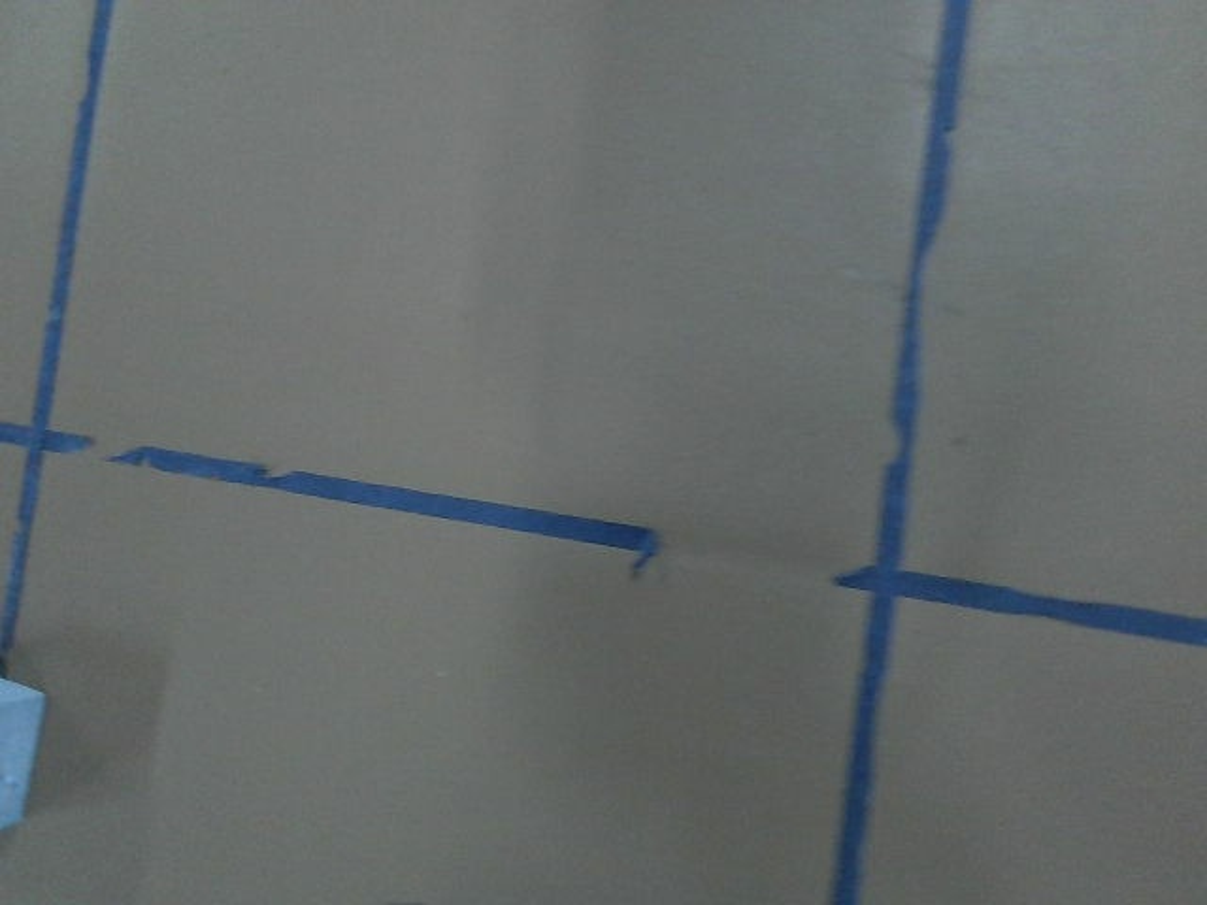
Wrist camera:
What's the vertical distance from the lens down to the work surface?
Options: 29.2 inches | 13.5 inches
13.5 inches
